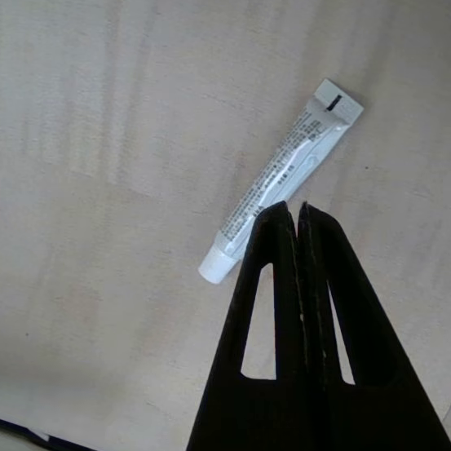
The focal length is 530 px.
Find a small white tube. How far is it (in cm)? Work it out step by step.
Pixel: (332, 111)
Opposite edges: (204, 277), (345, 93)
Span in the image = √((345 - 204)² + (277 - 93)²) = 232 px
Physical span ≈ 7.6 cm
Distance = focal length × physical span / span in the image = 530 × 7.6 / 232 = 17.4 cm
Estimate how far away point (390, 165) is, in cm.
17.3
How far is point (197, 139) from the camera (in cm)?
17.6
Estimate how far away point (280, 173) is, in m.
0.168
